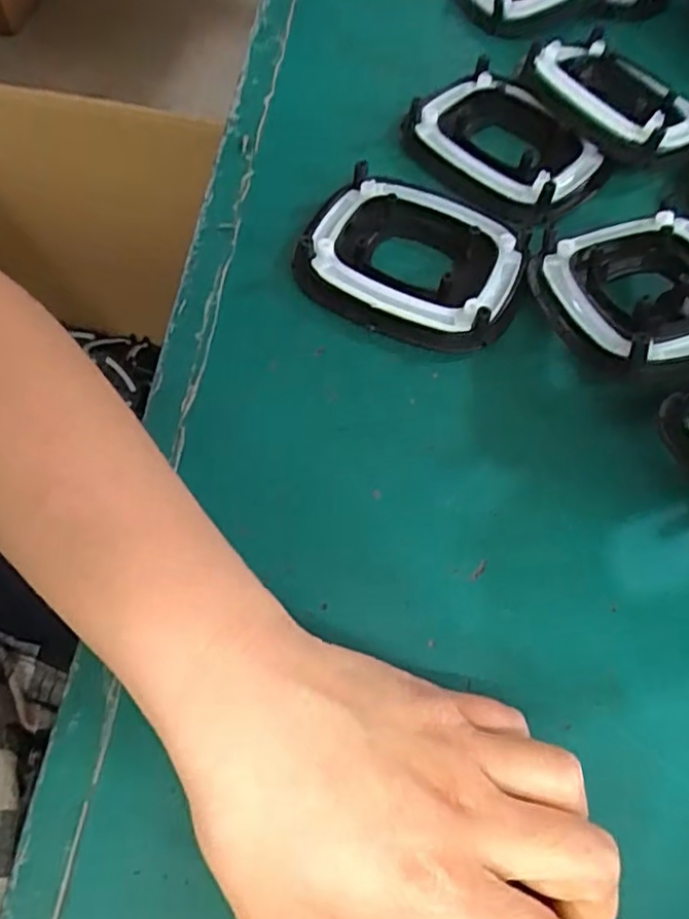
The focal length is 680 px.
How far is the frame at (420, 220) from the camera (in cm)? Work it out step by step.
Endpoints: (309, 221), (515, 308)
True span ≈ 11.0 cm
Span in the image = √((515 - 309)² + (308 - 221)²) = 224 px
Depth = focal length × true span / span in the image = 680 × 11.0 / 224 = 33.4 cm
